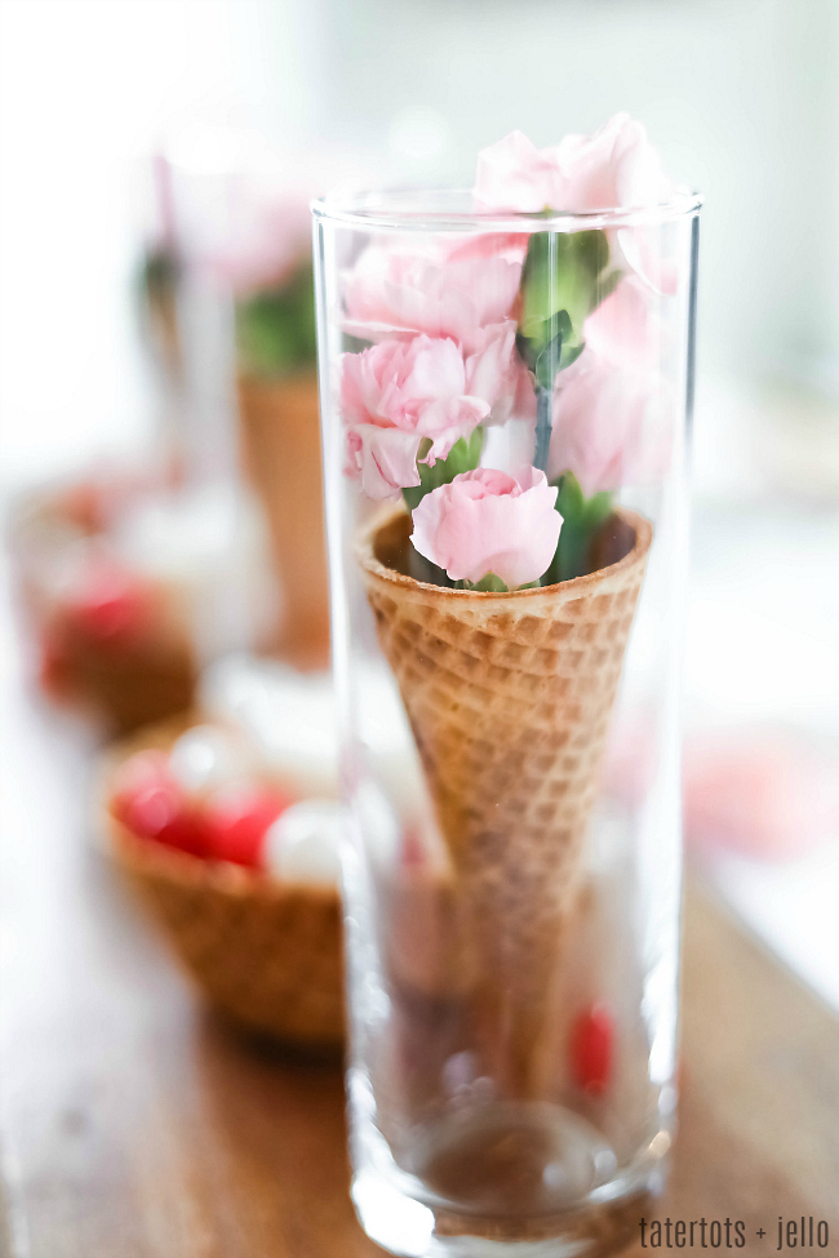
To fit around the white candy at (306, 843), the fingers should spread 2.0 centimetres.
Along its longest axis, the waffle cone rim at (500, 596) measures 5.2 centimetres.
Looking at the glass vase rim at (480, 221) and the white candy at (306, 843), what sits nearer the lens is the glass vase rim.
